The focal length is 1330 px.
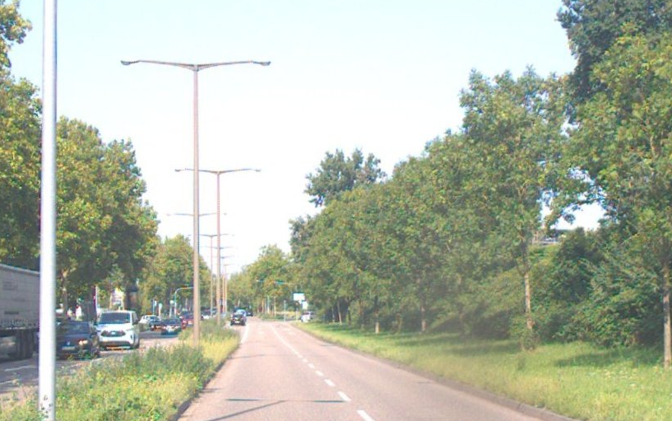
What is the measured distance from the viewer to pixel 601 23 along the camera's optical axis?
47376mm

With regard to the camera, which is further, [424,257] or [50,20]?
[424,257]

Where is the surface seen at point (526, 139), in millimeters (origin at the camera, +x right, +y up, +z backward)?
(6294, 2210, -44113)

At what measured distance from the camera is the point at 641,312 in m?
38.5

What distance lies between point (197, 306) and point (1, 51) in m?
10.6

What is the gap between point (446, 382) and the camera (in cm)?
3443

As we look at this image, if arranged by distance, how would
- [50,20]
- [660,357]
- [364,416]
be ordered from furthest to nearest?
[660,357]
[364,416]
[50,20]

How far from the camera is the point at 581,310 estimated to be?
51223mm

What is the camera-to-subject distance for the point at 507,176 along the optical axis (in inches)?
1834

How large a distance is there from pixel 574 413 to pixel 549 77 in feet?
85.2

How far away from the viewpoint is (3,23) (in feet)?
148

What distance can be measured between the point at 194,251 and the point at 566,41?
1504 cm

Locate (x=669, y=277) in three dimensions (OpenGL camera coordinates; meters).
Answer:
(9.36, -1.78, -37.33)

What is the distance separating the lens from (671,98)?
29.8 metres

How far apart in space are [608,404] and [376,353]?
35893mm

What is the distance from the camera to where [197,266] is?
46.9m

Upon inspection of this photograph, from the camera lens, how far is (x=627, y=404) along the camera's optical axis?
65.9 ft

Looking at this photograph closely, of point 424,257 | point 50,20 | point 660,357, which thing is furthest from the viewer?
point 424,257

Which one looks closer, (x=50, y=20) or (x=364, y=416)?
(x=50, y=20)

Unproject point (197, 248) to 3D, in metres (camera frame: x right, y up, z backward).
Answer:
(-4.90, -1.29, -47.01)

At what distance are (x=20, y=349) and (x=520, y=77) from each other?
2204cm

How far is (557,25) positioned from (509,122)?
7.32m

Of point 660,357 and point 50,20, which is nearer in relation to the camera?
point 50,20
